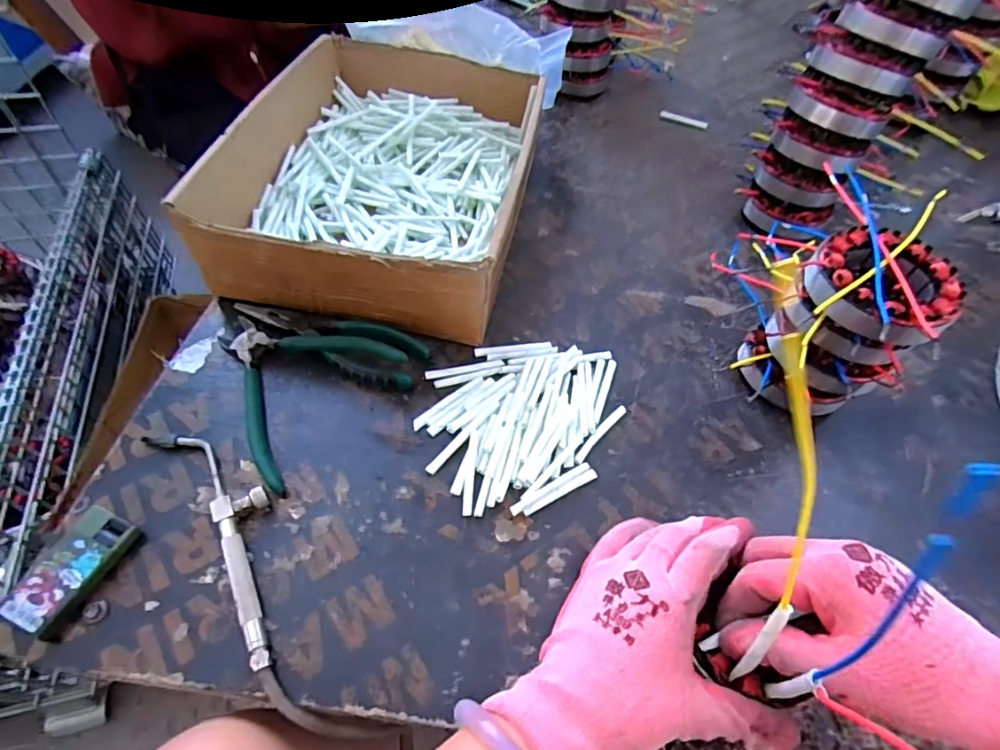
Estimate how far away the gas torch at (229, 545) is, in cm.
32.1
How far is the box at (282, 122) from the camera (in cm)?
49.2
